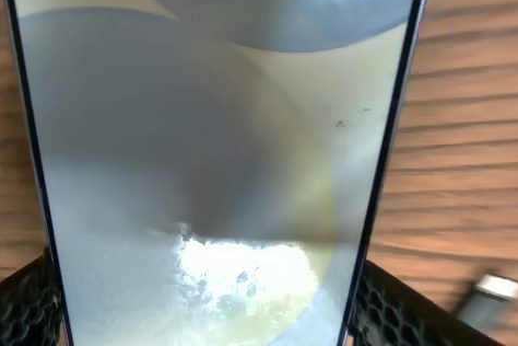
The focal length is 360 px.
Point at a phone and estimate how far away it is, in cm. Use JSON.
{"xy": [214, 62], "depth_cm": 6.5}
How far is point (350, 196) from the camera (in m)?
0.074
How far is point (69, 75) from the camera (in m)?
0.067
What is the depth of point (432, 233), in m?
0.113
